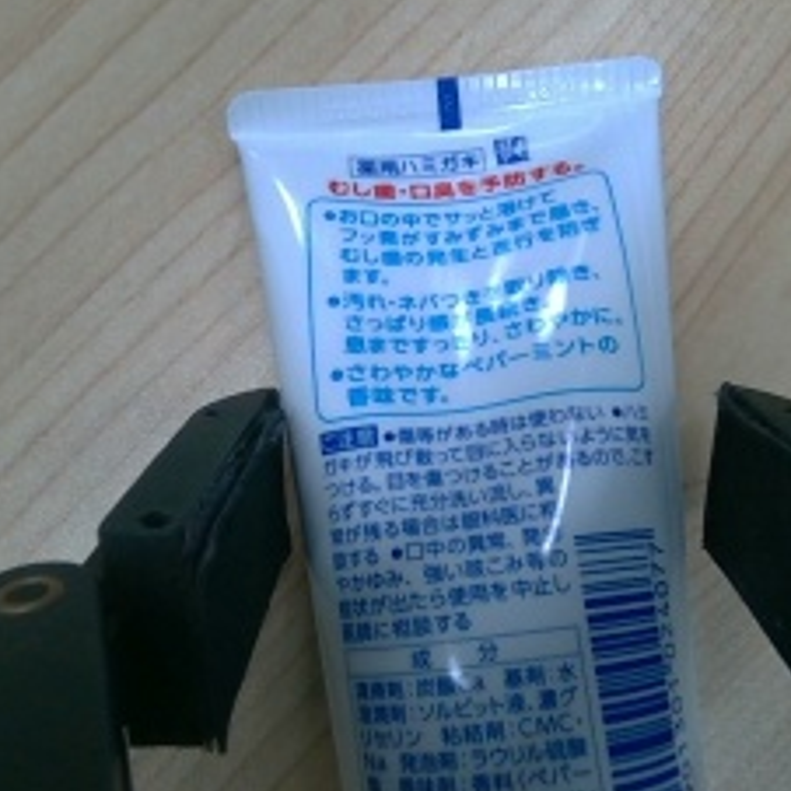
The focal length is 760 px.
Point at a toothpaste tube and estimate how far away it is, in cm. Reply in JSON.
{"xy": [460, 194], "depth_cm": 9.1}
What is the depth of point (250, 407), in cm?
8.7
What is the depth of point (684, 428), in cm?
11.3
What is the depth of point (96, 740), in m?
0.050
